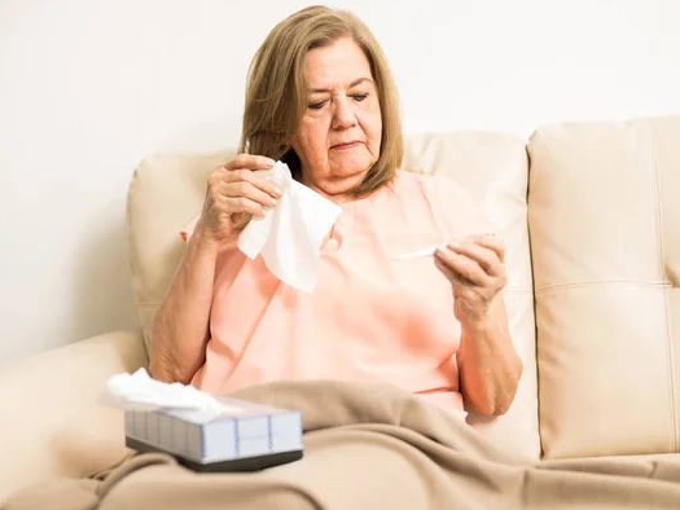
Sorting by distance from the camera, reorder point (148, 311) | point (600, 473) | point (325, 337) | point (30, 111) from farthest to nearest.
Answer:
point (30, 111), point (148, 311), point (325, 337), point (600, 473)

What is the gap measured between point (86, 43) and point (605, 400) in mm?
1343

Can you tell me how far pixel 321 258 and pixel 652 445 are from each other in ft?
2.05

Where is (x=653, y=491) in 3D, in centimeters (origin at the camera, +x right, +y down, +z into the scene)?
(37, 28, 110)

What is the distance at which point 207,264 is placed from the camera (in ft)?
5.06

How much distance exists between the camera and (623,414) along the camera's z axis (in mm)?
1546

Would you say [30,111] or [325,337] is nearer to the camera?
[325,337]

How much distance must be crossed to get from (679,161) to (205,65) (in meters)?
1.01

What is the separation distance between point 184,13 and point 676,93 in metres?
1.05

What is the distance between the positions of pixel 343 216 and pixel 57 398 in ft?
1.81

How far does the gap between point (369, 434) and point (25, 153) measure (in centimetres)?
130

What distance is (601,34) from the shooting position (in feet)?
6.26

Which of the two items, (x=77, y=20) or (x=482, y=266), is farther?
(x=77, y=20)

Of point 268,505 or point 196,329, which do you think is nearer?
point 268,505

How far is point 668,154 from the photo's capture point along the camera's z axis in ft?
5.39

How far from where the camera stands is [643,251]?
5.32 feet

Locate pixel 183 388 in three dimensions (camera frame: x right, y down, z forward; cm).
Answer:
(-19, 16, 115)

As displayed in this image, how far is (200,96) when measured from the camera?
80.8 inches

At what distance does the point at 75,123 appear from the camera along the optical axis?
2.10 metres

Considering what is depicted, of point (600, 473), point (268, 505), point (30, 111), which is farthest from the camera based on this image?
point (30, 111)

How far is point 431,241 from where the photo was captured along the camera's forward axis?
5.10 feet

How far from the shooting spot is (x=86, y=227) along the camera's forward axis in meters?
2.11

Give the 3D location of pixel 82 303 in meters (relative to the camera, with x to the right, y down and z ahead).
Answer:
(-0.58, 0.11, 2.13)
